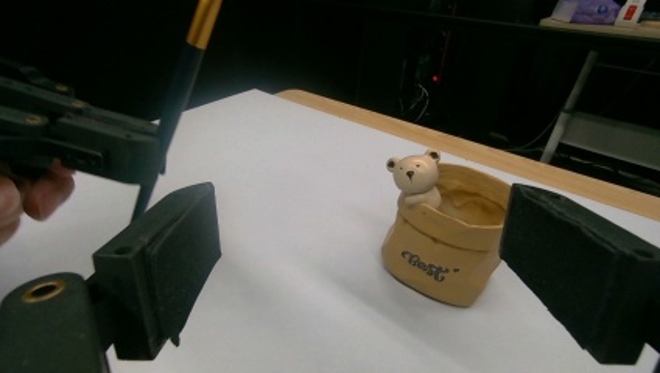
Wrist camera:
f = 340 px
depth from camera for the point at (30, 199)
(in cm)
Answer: About 16.0 cm.
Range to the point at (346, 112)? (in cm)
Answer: Roughly 59.4 cm.
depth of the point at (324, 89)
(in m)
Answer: The point at (324, 89) sits about 1.626 m away.
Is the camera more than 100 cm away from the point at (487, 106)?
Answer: yes
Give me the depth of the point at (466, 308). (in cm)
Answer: 23.9 cm.
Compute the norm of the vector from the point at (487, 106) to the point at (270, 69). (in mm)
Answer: I get 1020 mm.
